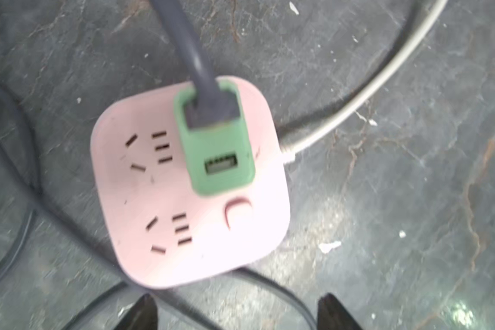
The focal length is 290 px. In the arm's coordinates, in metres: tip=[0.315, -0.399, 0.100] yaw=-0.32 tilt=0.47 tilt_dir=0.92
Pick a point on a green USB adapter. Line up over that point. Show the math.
Green USB adapter: at (221, 186)
Going straight down, the gripper lands at: (219, 236)
Error right in the image ≈ -0.004 m
Error up in the image ≈ 0.034 m
Image right, in the arm's axes = (cos(yaw), sin(yaw)) = (cos(-0.32), sin(-0.32)) = (0.949, -0.315)
Image up, in the arm's axes = (-sin(yaw), cos(yaw)) = (0.315, 0.949)
Move = error right · image right + error up · image up = -0.004 · (0.949, -0.315) + 0.034 · (0.315, 0.949) = (0.007, 0.034) m
Goal = tip + move = (0.315, -0.399) + (0.007, 0.034) = (0.322, -0.365) m
Length of the move = √(0.007² + 0.034²) = 0.035 m
Lined up already (within 0.02 m)? 0.035 ≥ 0.02, so no
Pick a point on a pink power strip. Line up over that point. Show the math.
Pink power strip: at (141, 200)
Going straight down, the gripper lands at: (219, 236)
Error right in the image ≈ -0.040 m
Error up in the image ≈ 0.020 m
Image right, in the arm's axes = (cos(yaw), sin(yaw)) = (cos(-0.32), sin(-0.32)) = (0.949, -0.315)
Image up, in the arm's axes = (-sin(yaw), cos(yaw)) = (0.315, 0.949)
Move = error right · image right + error up · image up = -0.040 · (0.949, -0.315) + 0.020 · (0.315, 0.949) = (-0.032, 0.032) m
Goal = tip + move = (0.315, -0.399) + (-0.032, 0.032) = (0.283, -0.367) m
Length of the move = √((-0.032)² + 0.032²) = 0.045 m
Lined up already (within 0.02 m)? 0.045 ≥ 0.02, so no
